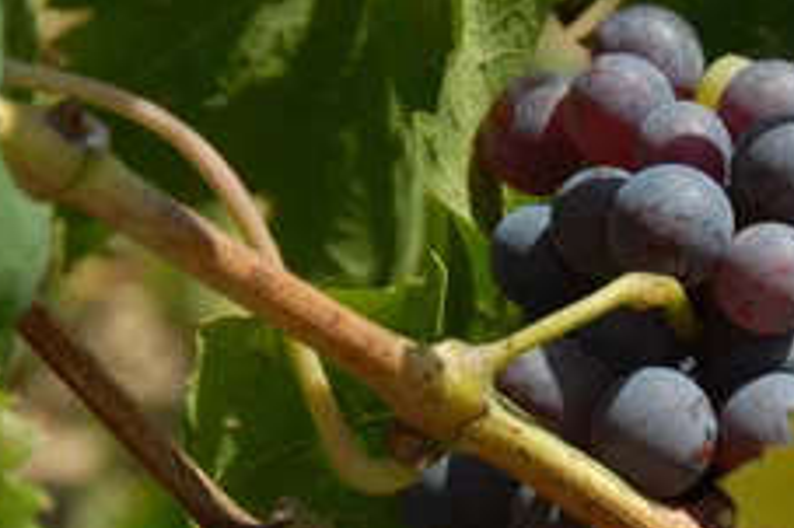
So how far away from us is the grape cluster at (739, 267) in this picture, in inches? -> Somewhere near 20.8 inches.
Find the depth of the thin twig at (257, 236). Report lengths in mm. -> 500 millimeters from the camera.
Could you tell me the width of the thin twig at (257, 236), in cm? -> 0.3 centimeters
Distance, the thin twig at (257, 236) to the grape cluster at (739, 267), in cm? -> It's about 6.1 centimeters.
